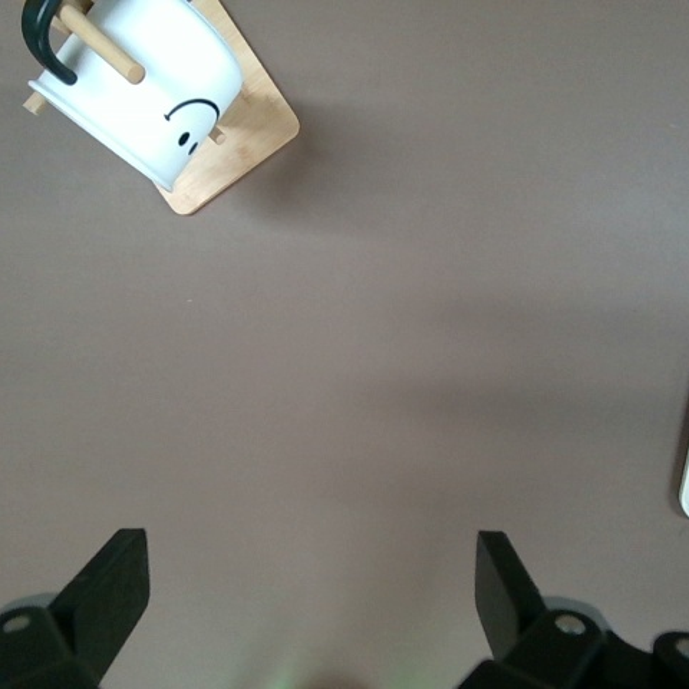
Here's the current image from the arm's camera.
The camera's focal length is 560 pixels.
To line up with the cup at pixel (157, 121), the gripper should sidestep left.
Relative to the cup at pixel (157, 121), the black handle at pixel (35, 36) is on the left in the image.
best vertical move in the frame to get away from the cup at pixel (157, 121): down
